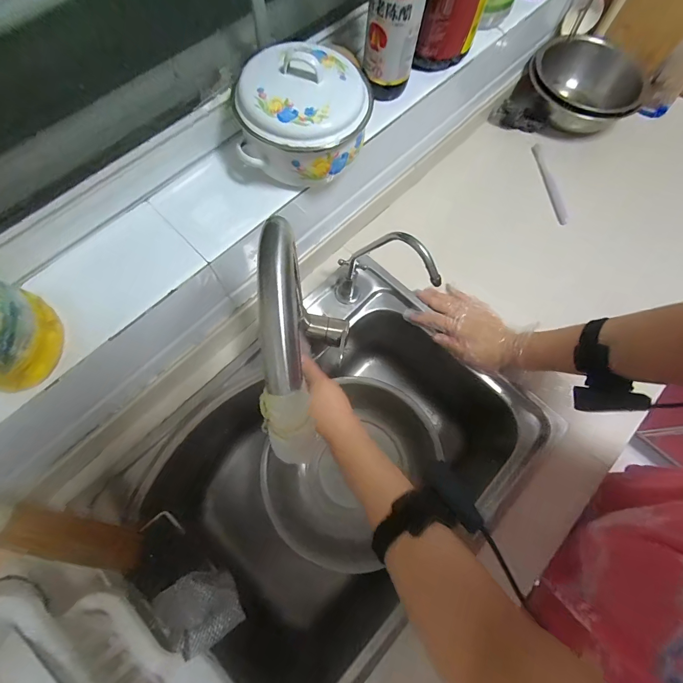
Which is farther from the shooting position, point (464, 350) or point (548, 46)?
point (548, 46)

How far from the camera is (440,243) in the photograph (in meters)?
1.010

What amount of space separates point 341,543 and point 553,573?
0.320 m

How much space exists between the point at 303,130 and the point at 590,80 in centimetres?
79.8

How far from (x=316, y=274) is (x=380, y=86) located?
0.286 m

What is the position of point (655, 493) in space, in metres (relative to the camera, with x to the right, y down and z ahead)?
(0.419, 0.203, 0.467)

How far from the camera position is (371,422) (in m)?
0.712

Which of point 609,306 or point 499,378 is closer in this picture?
point 499,378

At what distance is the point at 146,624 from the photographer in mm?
402

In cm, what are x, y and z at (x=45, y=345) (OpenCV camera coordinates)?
(-31.0, 0.5, 36.7)

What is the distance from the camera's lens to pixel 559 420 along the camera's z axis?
51.8 centimetres

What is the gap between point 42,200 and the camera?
419mm

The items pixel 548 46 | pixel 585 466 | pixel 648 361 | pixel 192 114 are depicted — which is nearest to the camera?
pixel 648 361

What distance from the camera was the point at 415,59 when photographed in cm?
51.5

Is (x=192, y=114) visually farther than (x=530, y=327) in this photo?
No

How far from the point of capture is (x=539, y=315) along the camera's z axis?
1.024 m

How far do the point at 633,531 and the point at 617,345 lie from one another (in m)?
0.216

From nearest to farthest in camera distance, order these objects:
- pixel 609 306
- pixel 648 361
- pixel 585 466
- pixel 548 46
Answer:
1. pixel 648 361
2. pixel 585 466
3. pixel 548 46
4. pixel 609 306

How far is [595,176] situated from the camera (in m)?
0.869

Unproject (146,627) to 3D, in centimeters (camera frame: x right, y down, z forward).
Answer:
(-22.4, 32.8, 40.2)

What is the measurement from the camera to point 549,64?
2.462 feet

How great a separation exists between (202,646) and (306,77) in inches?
25.92

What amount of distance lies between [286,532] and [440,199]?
0.850 metres
